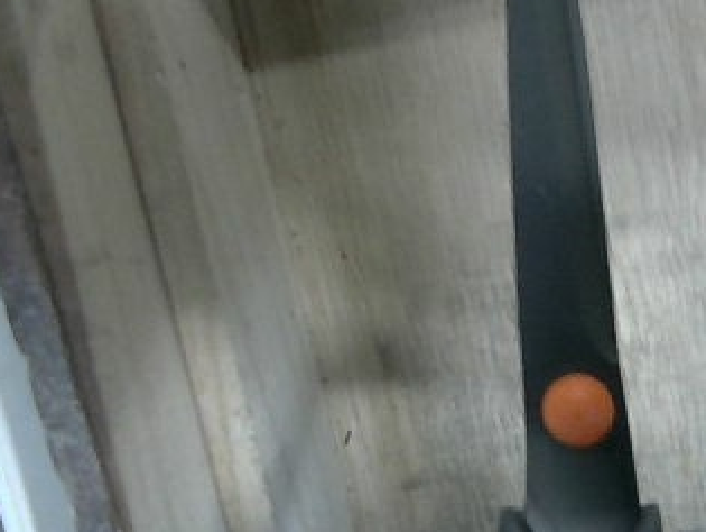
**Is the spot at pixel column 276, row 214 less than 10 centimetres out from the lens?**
No.

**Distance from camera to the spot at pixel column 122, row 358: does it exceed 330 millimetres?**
No.

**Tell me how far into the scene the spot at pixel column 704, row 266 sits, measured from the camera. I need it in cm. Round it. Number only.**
20

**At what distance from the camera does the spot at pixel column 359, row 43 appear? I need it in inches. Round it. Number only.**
8

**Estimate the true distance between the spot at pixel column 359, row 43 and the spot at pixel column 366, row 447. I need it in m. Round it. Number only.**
0.09

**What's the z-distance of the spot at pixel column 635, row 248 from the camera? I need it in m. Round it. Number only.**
0.21

